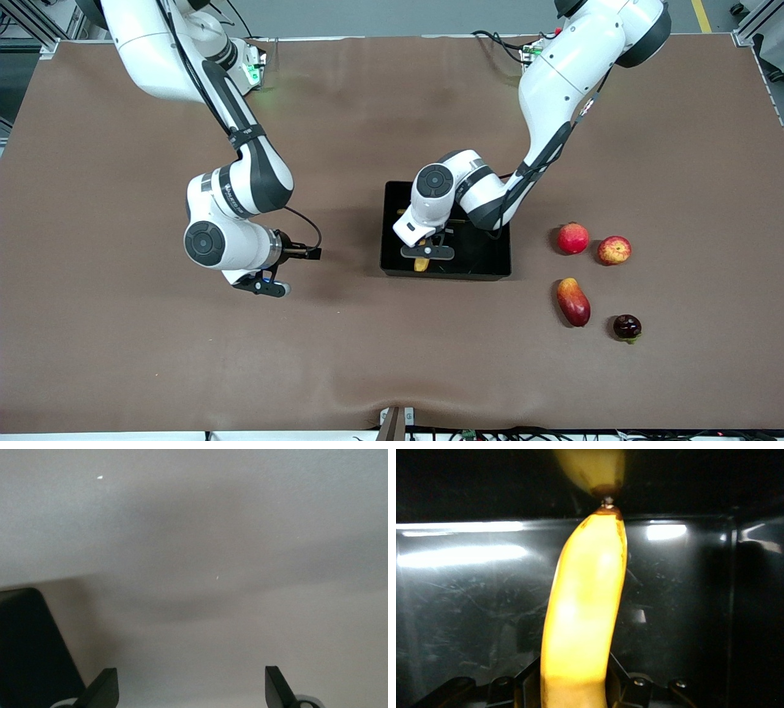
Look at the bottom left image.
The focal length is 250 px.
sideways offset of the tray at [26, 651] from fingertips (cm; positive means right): -18
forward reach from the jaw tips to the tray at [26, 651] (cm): 10
